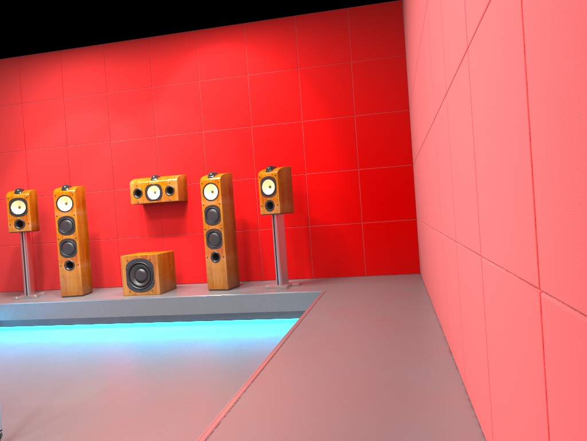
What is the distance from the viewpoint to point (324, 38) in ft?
15.6

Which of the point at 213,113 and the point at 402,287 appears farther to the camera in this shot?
the point at 213,113

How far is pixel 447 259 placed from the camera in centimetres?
205

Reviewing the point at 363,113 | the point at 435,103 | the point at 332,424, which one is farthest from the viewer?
the point at 363,113

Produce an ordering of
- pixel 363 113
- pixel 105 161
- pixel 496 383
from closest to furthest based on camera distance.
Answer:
pixel 496 383
pixel 363 113
pixel 105 161

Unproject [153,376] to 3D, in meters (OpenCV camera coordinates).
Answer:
(-0.81, 0.90, 2.95)

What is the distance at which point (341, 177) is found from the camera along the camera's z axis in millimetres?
4778

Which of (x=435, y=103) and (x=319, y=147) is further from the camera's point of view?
(x=319, y=147)

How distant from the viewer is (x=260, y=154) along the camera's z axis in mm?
4921

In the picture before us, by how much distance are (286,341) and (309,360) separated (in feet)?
1.19

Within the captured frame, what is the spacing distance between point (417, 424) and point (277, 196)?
2.98 metres

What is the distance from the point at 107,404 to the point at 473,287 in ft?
6.48

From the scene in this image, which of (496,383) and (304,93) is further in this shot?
(304,93)

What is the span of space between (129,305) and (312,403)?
10.0 feet

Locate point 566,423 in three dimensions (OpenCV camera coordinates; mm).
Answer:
(349, 260, 651)

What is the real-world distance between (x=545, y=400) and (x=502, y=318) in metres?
0.29

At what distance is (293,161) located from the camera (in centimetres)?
486

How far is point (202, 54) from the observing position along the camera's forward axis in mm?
5008

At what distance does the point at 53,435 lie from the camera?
2.20 meters

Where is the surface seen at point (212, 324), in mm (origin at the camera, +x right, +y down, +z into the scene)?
(-686, 875, 4297)

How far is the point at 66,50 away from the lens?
529 cm

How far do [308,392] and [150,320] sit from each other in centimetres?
307

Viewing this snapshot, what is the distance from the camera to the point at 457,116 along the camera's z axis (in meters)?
1.48
